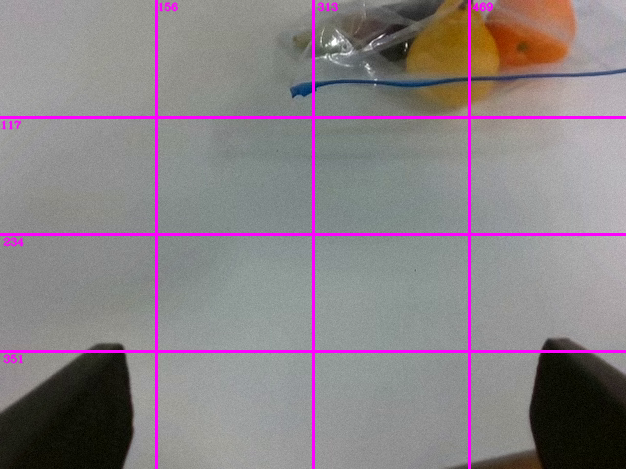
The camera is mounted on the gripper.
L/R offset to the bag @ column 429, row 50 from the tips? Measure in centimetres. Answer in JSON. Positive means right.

{"right_cm": 9.2}

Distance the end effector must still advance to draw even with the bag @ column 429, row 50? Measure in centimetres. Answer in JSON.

{"result_cm": 41.8}

